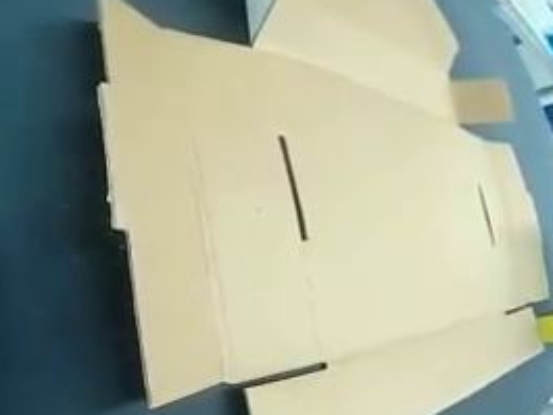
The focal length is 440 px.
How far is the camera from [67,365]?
10.2 centimetres

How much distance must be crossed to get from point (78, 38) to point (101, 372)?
115mm

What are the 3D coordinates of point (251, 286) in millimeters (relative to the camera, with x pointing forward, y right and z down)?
(149, -8, 27)

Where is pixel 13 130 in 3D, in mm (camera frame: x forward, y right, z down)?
(115, -75, -28)

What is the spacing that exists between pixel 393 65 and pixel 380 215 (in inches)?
4.77

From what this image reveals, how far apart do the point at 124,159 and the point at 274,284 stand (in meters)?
0.070

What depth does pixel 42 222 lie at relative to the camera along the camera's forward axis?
0.111 m

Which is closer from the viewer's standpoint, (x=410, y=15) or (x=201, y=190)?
(x=201, y=190)

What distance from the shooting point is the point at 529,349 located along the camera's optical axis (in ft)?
0.974

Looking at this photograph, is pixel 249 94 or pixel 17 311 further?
pixel 249 94

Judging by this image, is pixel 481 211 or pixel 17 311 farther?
pixel 481 211

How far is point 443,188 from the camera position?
264 mm

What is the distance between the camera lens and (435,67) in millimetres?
322

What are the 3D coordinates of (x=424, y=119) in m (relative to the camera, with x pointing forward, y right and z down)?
(0.278, 0.099, -0.062)

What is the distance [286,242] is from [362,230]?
0.047 metres

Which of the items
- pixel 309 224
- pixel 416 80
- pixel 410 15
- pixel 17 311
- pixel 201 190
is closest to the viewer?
pixel 17 311

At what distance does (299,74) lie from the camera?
0.676 feet

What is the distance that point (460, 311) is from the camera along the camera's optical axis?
23.9cm

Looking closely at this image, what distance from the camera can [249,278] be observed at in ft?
0.489

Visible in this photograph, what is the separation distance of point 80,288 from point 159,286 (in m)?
0.023

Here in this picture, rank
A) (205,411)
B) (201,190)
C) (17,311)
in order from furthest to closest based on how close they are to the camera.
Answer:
(201,190)
(205,411)
(17,311)

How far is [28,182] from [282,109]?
0.111 meters

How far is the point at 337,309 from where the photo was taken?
17.2cm
